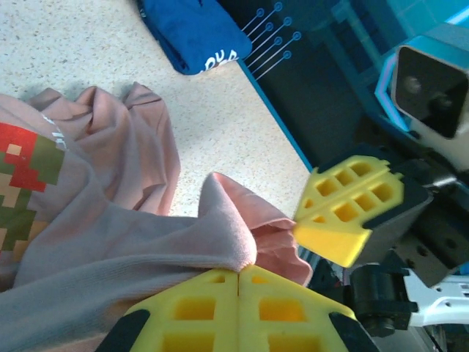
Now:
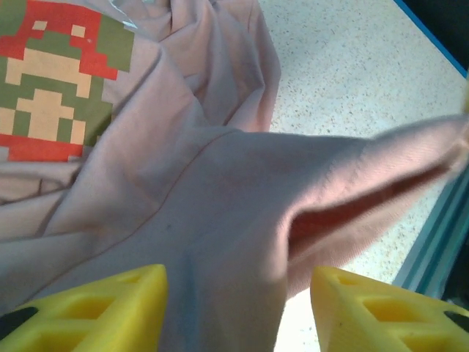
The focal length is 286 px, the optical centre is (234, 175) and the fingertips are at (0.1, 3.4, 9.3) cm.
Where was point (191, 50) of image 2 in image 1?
[107, 148]
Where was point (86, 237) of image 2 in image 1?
out of view
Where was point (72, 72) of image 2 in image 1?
[3, 186]
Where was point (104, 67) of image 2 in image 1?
[34, 181]
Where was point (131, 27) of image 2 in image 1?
[62, 144]
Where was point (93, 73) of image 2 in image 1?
[22, 186]
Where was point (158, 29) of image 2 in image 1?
[79, 130]
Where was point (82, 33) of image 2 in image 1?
[18, 151]
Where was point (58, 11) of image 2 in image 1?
out of view
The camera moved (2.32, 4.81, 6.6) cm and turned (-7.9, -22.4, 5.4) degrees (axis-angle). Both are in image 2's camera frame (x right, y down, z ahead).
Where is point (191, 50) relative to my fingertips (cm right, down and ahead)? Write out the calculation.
Match in image 1: (107, 148)
Lens distortion: small
Corrected for the turn = (107, 148) rotated by (7.9, 22.4, -5.4) degrees = (222, 118)
Disparity in y = 118 - 50 = 68 px
Pixels from centre = 118 - 175 = -57 px
Depth = (focal length * move down - pixels from centre * move ahead) / disparity = (286 * 4.81 - (-57) * 6.6) / 68 = (1375.66 - (-376.2)) / 68 = 1751.86 / 68 = 25.8 cm
Right of the camera = (x - centre x) * depth / focal length = (191 - 234) * 25.8 / 286 = -3.9 cm
Down from the camera = (y - centre y) * depth / focal length = (50 - 175) * 25.8 / 286 = -11.3 cm
Offset = (right, down, depth) - fingertips = (-3.9, -11.3, 25.8) - (0.1, 3.4, 9.3) = (-4.0, -14.7, 16.5) cm
Between the fingers? no
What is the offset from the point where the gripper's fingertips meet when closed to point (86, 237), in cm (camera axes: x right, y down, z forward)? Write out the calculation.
Match in image 1: out of view, so can't triangulate
Depth ~ 15.0 cm
Right of the camera = (x - centre x) * depth / focal length = (86 - 234) * 15.0 / 286 = -7.8 cm
Down from the camera = (y - centre y) * depth / focal length = (237 - 175) * 15.0 / 286 = 3.3 cm
Offset = (right, down, depth) - fingertips = (-7.8, 3.3, 15.0) - (0.1, 3.4, 9.3) = (-7.9, -0.1, 5.7) cm
Between the fingers? no
